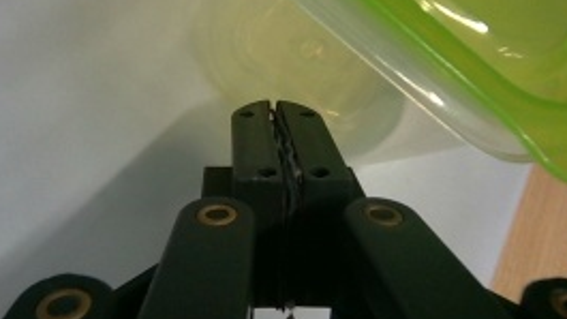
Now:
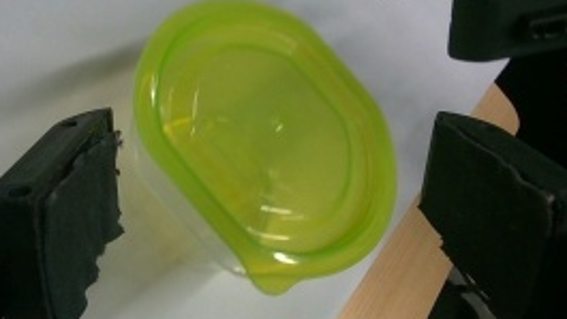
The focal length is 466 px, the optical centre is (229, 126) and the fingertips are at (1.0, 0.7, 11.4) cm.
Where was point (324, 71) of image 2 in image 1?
out of view
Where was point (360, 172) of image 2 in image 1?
out of view
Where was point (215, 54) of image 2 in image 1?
out of view
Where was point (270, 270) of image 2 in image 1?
[565, 140]
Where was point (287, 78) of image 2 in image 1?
out of view
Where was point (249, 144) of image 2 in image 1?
out of view
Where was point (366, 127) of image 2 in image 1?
out of view
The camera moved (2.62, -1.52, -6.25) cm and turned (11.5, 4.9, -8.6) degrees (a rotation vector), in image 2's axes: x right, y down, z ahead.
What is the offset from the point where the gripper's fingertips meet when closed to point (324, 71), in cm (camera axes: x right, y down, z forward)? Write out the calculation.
Match in image 1: out of view, so can't triangulate
Depth ≈ 18.8 cm
Right of the camera = (x - centre x) · depth / focal length = (324 - 229) · 18.8 / 466 = 3.8 cm
Down from the camera = (y - centre y) · depth / focal length = (71 - 126) · 18.8 / 466 = -2.2 cm
Offset = (right, down, depth) - fingertips = (3.8, -2.2, 18.8) - (1.0, 0.7, 11.4) = (2.8, -2.9, 7.4) cm
Would closing now pinch that exact spot? no
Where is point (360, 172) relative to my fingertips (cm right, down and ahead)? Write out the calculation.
Match in image 1: out of view, so can't triangulate
Depth ≈ 17.4 cm
Right of the camera = (x - centre x) · depth / focal length = (360 - 229) · 17.4 / 466 = 4.9 cm
Down from the camera = (y - centre y) · depth / focal length = (172 - 126) · 17.4 / 466 = 1.7 cm
Offset = (right, down, depth) - fingertips = (4.9, 1.7, 17.4) - (1.0, 0.7, 11.4) = (3.9, 1.0, 6.0) cm
Would closing now pinch that exact spot? no
